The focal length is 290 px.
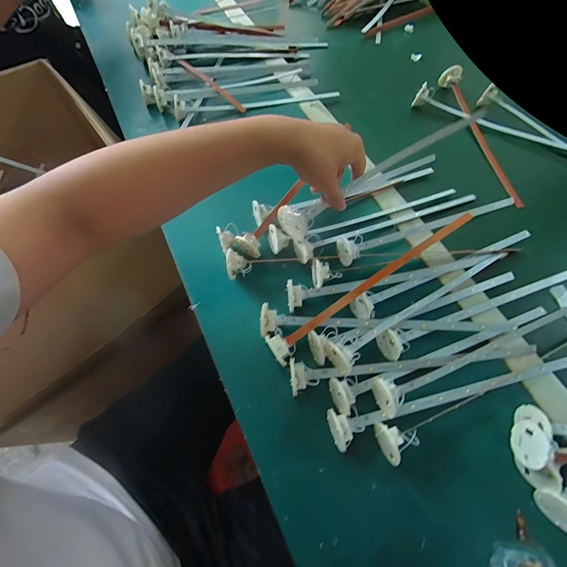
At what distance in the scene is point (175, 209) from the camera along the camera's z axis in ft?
0.958

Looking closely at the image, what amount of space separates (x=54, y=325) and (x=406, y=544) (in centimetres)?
55.2

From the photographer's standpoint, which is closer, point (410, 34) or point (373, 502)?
point (373, 502)

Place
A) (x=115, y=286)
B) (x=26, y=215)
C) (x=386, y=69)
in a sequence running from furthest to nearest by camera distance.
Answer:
(x=386, y=69) > (x=115, y=286) > (x=26, y=215)

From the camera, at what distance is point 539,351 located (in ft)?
1.132

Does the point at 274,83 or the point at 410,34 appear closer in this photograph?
the point at 274,83

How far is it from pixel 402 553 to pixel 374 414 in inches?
4.72

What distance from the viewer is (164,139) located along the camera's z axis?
9.85 inches

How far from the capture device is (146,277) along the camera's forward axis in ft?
1.715

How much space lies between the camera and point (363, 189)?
44.1cm

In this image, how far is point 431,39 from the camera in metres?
0.639

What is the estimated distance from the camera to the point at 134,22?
58.7cm

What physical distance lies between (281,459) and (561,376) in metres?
0.332

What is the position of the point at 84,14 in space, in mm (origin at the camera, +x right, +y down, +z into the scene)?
(-462, -627, 678)

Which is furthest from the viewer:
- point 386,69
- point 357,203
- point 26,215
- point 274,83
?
point 386,69

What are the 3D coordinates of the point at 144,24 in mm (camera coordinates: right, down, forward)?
(-279, -522, 587)

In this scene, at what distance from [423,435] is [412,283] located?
0.571 ft

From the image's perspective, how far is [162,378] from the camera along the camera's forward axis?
20.78 inches

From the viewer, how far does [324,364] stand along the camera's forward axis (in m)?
0.323

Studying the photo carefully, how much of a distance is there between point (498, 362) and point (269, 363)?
26.7cm

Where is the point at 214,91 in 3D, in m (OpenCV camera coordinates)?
(-0.129, -0.360, 0.546)

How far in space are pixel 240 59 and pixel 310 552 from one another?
775 mm

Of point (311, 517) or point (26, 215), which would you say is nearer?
point (26, 215)
